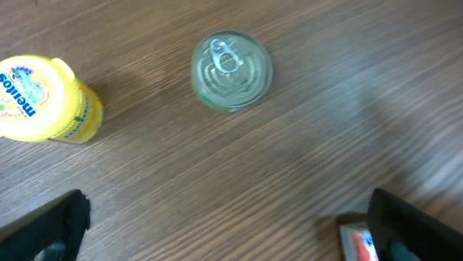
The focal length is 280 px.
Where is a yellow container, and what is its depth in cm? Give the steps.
Location: (38, 104)
Opposite edges: (39, 141), (42, 57)
Apparent size = sqrt((42 - 39)**2 + (141 - 57)**2) = 84 px
Real size ~ 5.4 cm
Distance = focal length * real size / apparent size = 280 * 5.4 / 84 = 18.0 cm
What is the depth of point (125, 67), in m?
0.283
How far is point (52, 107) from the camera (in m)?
0.176
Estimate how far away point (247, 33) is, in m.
0.313
